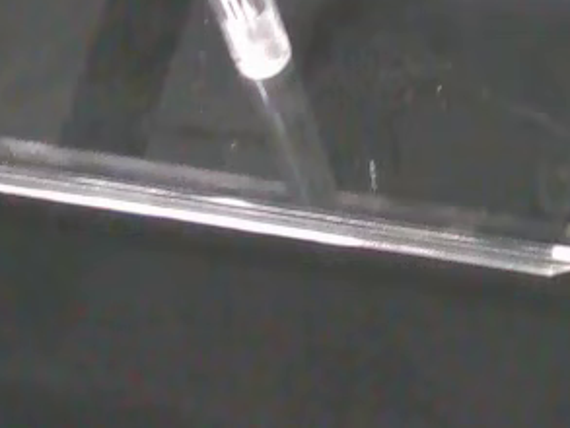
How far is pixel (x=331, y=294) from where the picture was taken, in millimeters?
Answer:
Its depth is about 302mm.
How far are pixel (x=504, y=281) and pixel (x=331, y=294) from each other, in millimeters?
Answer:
Approximately 44mm.
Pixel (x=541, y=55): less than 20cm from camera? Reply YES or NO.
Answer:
NO
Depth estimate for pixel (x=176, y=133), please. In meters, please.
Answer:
0.328m from the camera.
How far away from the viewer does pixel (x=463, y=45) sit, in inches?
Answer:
12.7in.
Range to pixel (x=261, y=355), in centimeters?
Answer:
Estimated at 29.9cm.
